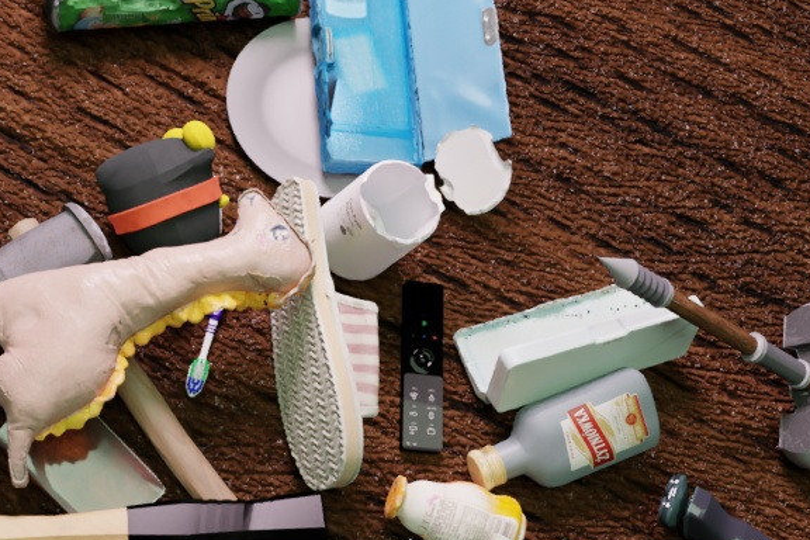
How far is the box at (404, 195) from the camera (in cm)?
106.4
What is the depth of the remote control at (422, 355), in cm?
109.4
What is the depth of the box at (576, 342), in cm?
111.3
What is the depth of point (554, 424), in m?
1.051
